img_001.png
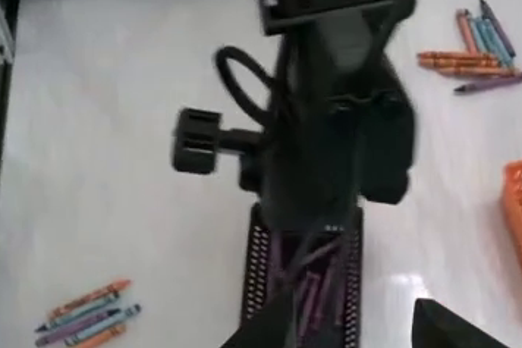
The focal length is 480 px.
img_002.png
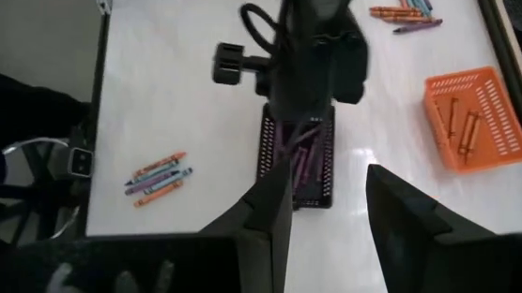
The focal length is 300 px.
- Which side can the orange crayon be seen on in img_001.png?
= left
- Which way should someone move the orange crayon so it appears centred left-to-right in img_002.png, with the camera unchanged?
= right
